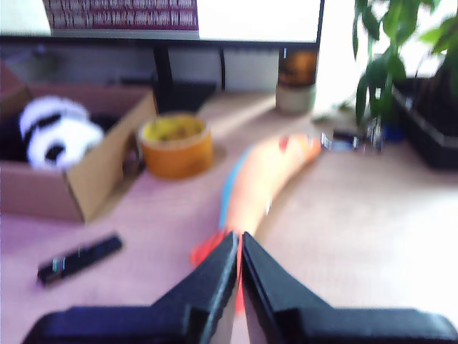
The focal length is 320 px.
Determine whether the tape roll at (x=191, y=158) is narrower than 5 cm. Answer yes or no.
no

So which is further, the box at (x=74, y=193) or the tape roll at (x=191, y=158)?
the tape roll

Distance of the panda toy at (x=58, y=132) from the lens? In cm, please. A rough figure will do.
~33 cm

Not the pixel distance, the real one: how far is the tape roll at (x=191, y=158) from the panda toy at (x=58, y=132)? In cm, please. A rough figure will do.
~14 cm

